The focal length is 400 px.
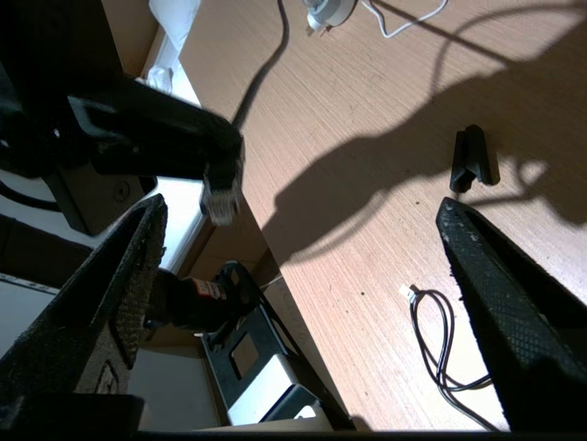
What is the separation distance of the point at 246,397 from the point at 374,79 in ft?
1.502

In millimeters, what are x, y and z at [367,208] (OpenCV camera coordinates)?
(86, -14, 468)

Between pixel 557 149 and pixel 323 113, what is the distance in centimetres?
30.1

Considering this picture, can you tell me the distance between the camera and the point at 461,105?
398mm

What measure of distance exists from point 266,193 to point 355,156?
0.608ft

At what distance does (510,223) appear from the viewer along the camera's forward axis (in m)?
0.345

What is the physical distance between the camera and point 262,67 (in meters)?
0.710

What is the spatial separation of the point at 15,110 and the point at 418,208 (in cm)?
35.9

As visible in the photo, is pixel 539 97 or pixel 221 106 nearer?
pixel 539 97

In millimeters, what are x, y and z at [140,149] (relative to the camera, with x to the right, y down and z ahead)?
(-62, -29, 157)

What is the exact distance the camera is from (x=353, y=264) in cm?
47.1

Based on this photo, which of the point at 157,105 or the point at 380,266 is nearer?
the point at 157,105

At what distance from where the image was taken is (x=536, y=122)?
0.343 metres

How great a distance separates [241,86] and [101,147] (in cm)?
63.5

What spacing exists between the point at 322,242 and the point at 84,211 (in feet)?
1.183

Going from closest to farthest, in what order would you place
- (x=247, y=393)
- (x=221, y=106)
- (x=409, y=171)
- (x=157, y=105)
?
(x=157, y=105) < (x=409, y=171) < (x=247, y=393) < (x=221, y=106)

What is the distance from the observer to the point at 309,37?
615 millimetres

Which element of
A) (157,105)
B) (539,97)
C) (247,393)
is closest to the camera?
(157,105)

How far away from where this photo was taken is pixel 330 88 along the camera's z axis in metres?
0.555

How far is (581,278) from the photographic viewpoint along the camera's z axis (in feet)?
0.991

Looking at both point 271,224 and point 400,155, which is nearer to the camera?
point 400,155

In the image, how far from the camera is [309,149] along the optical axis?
0.570 m

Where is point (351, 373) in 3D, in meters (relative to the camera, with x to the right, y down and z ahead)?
(0.064, 0.171, 0.446)
